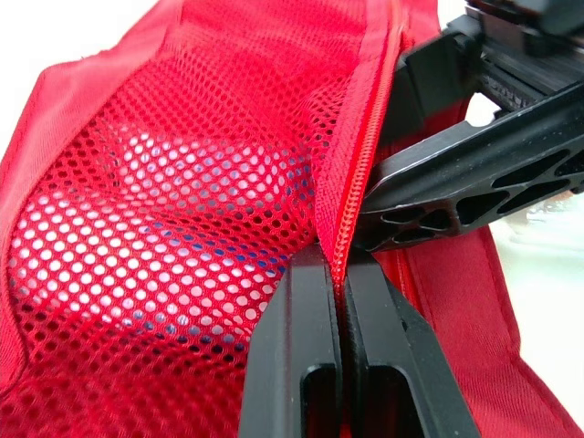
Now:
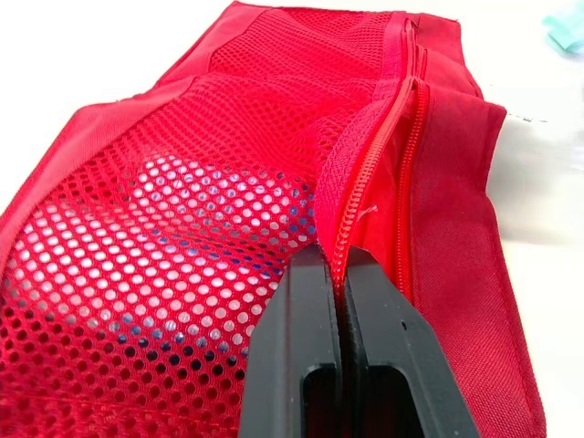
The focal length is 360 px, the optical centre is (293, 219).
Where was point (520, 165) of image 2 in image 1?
hidden
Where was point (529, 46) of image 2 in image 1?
hidden
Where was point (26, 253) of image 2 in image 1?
moved
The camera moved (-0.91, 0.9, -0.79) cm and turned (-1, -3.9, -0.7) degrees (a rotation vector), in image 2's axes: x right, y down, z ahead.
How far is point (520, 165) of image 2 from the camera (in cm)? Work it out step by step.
Match in image 1: hidden, so can't triangulate
Depth ~ 16.6 cm
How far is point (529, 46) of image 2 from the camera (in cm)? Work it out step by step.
Match in image 1: hidden, so can't triangulate
Depth ~ 24.8 cm
